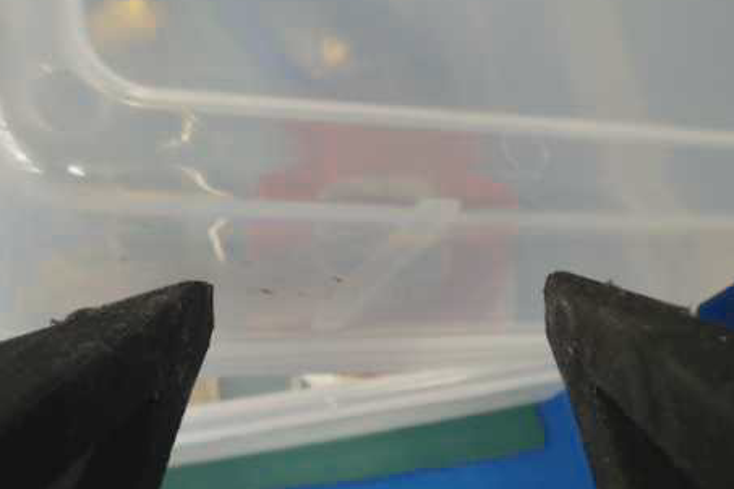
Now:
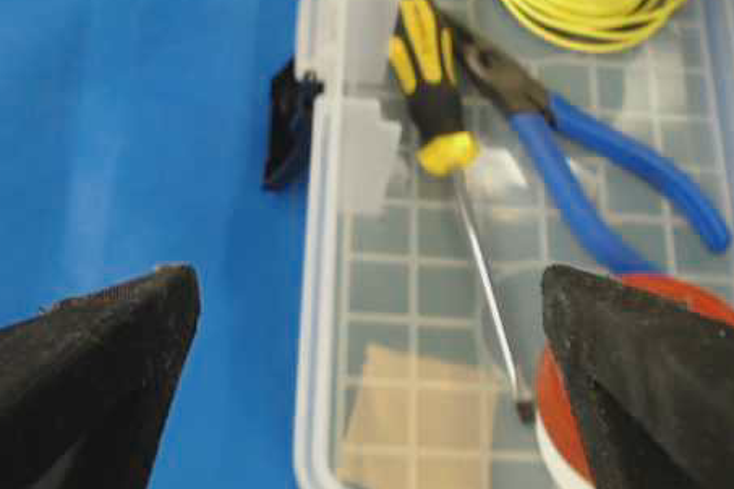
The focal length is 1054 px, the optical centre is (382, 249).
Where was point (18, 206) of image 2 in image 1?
out of view
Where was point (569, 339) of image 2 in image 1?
on the gripper
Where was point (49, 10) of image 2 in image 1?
out of view
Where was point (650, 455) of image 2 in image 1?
on the gripper
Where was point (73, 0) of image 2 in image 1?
out of view
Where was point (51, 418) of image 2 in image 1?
on the gripper
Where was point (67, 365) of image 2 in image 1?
on the gripper
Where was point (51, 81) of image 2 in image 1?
out of view
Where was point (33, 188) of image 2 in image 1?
out of view
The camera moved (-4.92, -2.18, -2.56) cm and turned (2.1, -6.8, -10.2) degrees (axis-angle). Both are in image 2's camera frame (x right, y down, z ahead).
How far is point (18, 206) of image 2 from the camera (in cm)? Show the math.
Same point in image 1: out of view, so can't triangulate
Depth ≈ 40.0 cm
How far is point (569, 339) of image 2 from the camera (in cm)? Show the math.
Same point in image 1: it moves with the camera, so can't triangulate
Depth ≈ 14.4 cm
